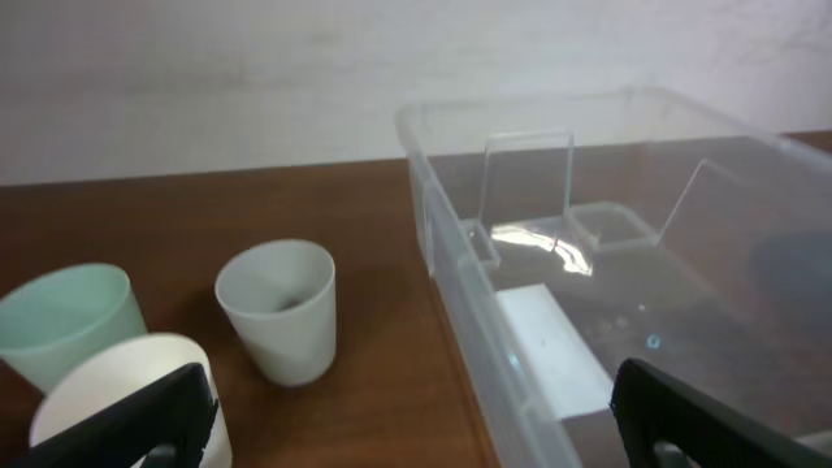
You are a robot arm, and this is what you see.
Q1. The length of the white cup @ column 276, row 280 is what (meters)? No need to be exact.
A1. Around 0.10 m.

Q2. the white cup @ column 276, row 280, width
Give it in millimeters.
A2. Around 66 mm.

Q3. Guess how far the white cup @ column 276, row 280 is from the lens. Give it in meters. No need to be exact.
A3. Around 0.32 m.

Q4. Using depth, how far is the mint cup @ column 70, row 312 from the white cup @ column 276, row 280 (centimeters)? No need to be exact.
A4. Around 14 cm.

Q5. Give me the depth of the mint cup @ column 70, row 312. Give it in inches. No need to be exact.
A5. Around 12 in.

